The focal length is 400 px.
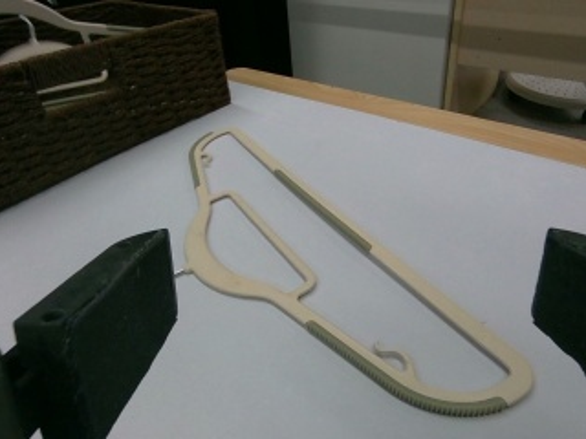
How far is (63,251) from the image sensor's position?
1.151 ft

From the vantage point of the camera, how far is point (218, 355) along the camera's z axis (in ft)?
0.820

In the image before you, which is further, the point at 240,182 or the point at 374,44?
the point at 374,44

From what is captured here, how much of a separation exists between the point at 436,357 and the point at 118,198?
329mm

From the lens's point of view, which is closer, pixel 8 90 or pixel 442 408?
pixel 442 408

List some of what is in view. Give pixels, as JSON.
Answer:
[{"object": "beige hanger", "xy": [334, 293]}]

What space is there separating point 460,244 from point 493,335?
0.275 feet

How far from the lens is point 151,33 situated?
45.1 centimetres

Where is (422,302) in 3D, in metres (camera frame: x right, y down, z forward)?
(0.086, 0.055, 0.260)

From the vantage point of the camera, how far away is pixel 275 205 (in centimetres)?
36.5

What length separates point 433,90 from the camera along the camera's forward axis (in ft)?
4.852

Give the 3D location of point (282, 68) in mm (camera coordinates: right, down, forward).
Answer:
(-38, -612, 1613)

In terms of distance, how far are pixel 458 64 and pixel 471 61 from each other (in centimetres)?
5.6

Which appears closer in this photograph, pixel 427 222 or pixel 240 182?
pixel 427 222

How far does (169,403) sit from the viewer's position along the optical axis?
0.754ft

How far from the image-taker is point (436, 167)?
0.382m

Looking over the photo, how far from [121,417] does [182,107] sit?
385 millimetres

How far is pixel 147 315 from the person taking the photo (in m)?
0.082
